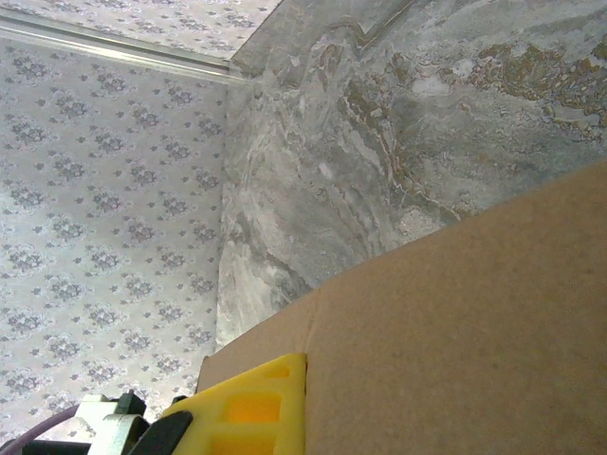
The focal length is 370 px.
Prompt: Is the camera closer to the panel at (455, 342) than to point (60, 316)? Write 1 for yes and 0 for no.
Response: 1

